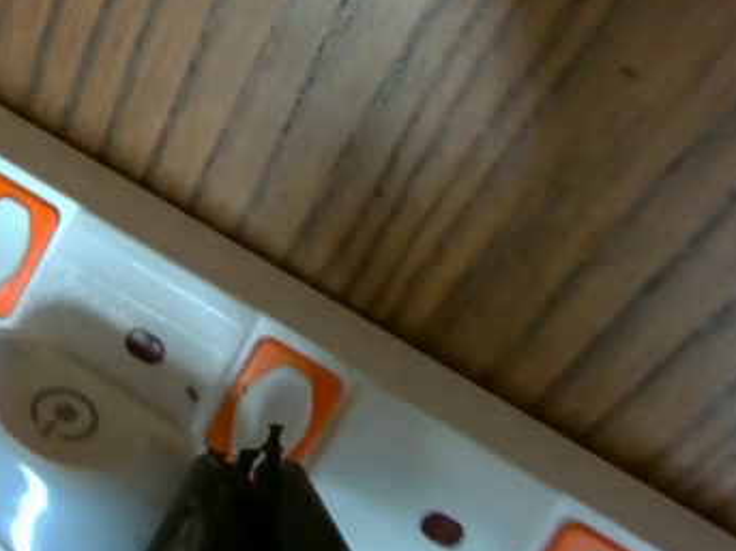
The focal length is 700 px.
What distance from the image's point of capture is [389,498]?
11.2 centimetres

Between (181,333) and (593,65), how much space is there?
0.244 ft

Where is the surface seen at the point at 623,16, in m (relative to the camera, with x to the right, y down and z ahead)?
(0.036, -0.037, 0.103)

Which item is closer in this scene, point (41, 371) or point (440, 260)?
point (41, 371)

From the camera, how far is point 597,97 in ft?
0.353

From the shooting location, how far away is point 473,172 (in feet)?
0.377

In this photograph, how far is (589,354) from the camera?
4.86 inches

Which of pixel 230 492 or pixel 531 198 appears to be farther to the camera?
pixel 531 198

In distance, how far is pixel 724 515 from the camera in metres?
0.131

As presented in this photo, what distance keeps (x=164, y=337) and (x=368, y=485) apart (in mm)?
40

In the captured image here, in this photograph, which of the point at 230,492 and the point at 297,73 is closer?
the point at 230,492

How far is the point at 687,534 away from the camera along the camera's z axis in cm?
12.1

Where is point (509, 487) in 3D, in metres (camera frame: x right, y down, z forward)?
(0.021, 0.032, 0.112)

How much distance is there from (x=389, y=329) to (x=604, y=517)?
1.73 inches

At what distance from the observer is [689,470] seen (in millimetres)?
128

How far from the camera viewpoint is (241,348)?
0.360ft

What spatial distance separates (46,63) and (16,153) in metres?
0.021

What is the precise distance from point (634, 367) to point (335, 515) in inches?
2.15

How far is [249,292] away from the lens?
0.369 feet

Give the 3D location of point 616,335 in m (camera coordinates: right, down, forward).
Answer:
(0.040, 0.010, 0.121)

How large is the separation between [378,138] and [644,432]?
67mm
